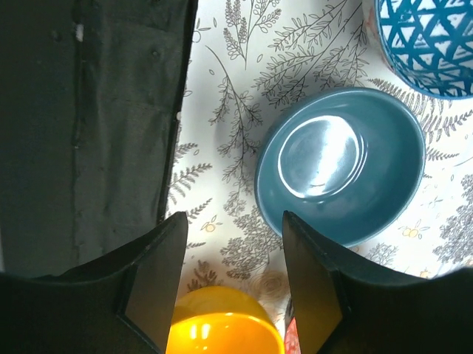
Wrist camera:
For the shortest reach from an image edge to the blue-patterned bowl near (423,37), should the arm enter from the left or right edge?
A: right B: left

A

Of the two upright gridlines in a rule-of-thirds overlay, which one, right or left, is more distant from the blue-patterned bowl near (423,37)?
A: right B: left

B

